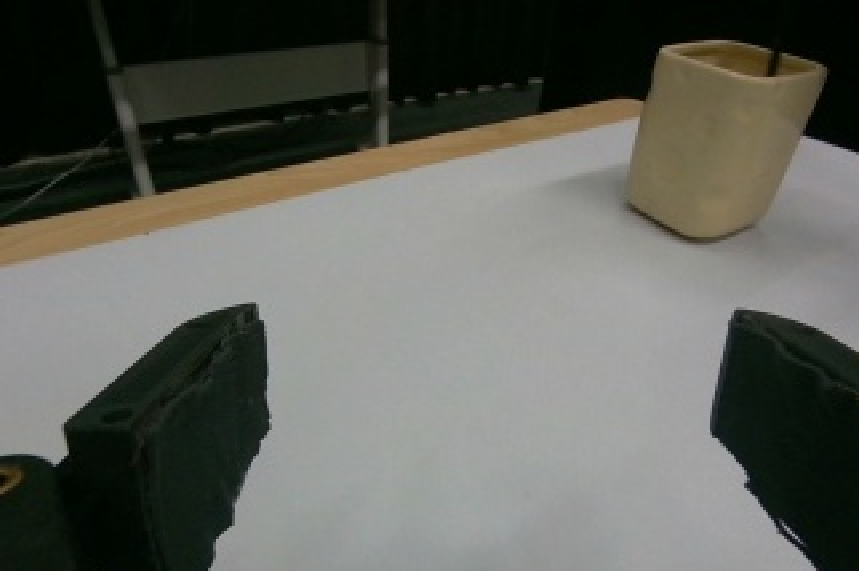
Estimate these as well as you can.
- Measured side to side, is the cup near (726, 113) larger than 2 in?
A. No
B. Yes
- B
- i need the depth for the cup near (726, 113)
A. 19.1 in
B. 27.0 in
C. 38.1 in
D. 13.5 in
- D
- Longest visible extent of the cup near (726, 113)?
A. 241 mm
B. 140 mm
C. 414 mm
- B
